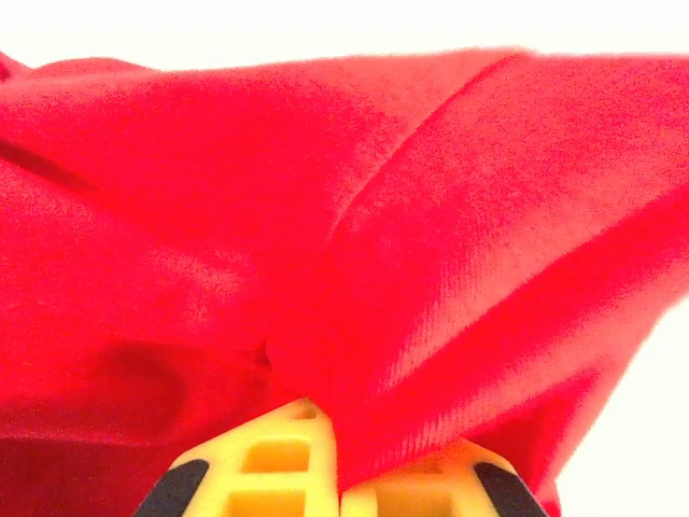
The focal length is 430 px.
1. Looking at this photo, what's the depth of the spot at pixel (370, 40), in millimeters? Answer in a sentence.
The camera is separated from the spot at pixel (370, 40) by 254 mm.
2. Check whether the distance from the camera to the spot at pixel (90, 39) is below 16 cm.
no
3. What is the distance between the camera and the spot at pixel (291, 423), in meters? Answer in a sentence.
Relative to the camera, the spot at pixel (291, 423) sits at a depth of 0.077 m.
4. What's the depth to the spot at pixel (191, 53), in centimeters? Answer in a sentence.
Seen from the camera, the spot at pixel (191, 53) lies at a depth of 22.4 cm.
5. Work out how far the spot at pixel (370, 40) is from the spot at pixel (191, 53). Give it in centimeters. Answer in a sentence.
Measured point to point, the spot at pixel (370, 40) and the spot at pixel (191, 53) are 10.5 cm apart.
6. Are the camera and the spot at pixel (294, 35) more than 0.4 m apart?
no
